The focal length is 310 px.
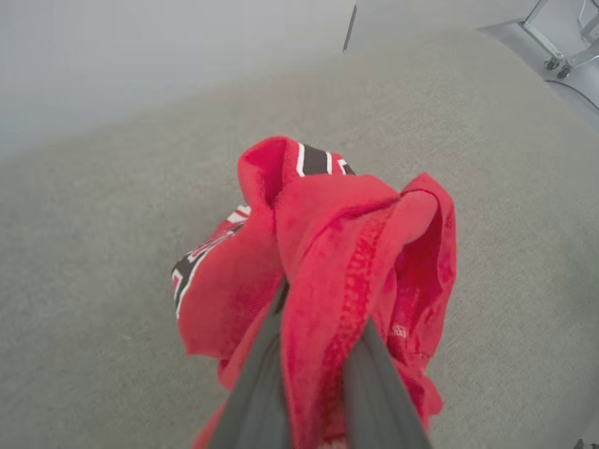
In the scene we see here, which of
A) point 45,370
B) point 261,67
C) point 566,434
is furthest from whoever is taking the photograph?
point 261,67

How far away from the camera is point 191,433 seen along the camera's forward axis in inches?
7.64

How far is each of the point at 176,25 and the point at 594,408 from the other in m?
0.652

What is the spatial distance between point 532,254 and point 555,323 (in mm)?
71

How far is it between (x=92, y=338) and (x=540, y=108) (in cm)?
57.1

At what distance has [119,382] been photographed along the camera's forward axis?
0.204 meters

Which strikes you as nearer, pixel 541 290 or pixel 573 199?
pixel 541 290

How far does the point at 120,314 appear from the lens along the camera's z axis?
22.2cm

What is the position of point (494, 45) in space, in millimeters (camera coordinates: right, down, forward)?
(312, -289, 471)

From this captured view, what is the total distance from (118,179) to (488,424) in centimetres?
37.5

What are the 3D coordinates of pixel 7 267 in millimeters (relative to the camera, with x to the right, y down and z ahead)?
(-216, 32, 232)

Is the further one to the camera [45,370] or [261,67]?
[261,67]

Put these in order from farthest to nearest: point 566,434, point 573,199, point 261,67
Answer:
point 261,67 > point 573,199 > point 566,434

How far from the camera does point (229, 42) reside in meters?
0.486

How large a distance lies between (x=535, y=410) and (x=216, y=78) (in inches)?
23.64

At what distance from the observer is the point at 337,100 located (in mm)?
349

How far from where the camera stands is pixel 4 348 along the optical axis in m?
0.206

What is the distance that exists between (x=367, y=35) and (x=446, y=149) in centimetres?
55.2

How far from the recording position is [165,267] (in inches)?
9.44

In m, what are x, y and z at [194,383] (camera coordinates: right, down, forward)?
(-0.072, 0.108, 0.208)

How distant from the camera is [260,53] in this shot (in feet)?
1.755

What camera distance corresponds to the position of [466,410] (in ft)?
0.747

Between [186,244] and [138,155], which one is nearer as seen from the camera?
[186,244]
